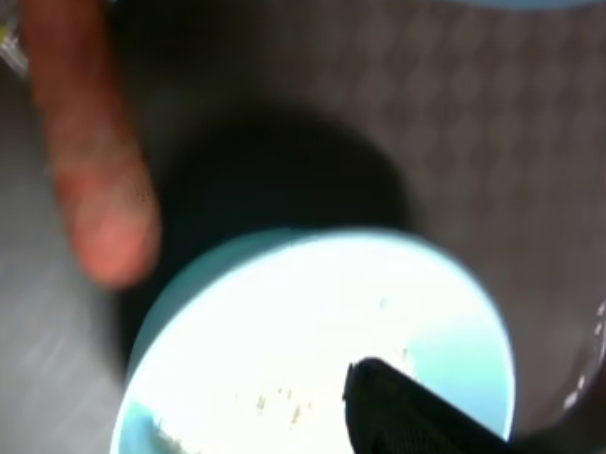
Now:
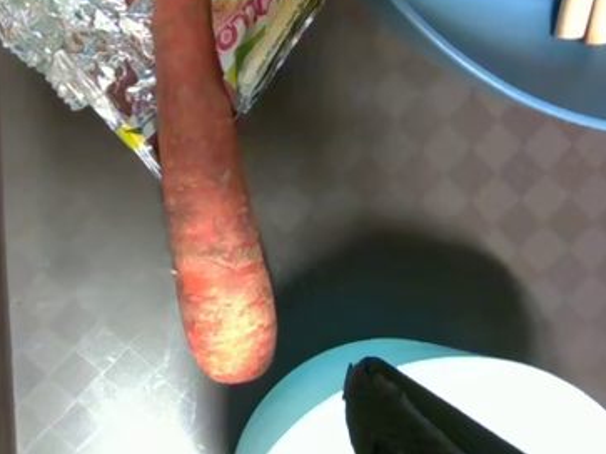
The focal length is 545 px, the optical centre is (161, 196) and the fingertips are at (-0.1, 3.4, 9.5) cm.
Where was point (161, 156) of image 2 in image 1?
[25, 50]
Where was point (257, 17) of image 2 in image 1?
out of view
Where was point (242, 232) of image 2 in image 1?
[116, 128]
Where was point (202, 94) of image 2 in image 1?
out of view
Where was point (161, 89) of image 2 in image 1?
out of view
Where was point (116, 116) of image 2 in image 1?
out of view
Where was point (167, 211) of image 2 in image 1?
[36, 110]
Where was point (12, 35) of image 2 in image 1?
out of view
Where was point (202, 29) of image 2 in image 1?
out of view
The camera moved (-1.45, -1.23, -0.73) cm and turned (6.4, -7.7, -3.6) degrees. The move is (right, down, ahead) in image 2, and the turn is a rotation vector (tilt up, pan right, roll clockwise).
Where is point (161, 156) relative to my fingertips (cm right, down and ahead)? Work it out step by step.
In image 1: (25, 50)
Lens distortion: small
Without the rotation = (25, 50) rotated by (-6.4, 7.7, 3.6) degrees = (110, 111)
Parallax in x = 110 - 161 = -51 px
Pixels from centre = 110 - 161 = -51 px
Depth = (focal length * move right - pixels from centre * move ahead) / parallax = (545 * (-1.45) - (-51) * (-0.73)) / (-51) = (-790.25 - 37.23) / (-51) = -827.48 / (-51) = 16.2 cm
Right of the camera = (x - centre x) * depth / focal length = (161 - 161) * 16.2 / 545 = 0.0 cm
Down from the camera = (y - centre y) * depth / focal length = (156 - 196) * 16.2 / 545 = -1.2 cm
Offset = (right, down, depth) - fingertips = (0.0, -1.2, 16.2) - (-0.1, 3.4, 9.5) = (0.1, -4.6, 6.7) cm
If I closed now, would that point be between the fingertips? no
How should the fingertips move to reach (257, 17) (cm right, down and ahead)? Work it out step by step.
In image 1: out of view, so can't triangulate
Estimated depth ≈ 14.3 cm
Right of the camera = (x - centre x) * depth / focal length = (257 - 161) * 14.3 / 545 = 2.5 cm
Down from the camera = (y - centre y) * depth / focal length = (17 - 196) * 14.3 / 545 = -4.7 cm
Offset = (right, down, depth) - fingertips = (2.5, -4.7, 14.3) - (-0.1, 3.4, 9.5) = (2.6, -8.1, 4.8) cm
If I closed now, would that point be between the fingertips? no
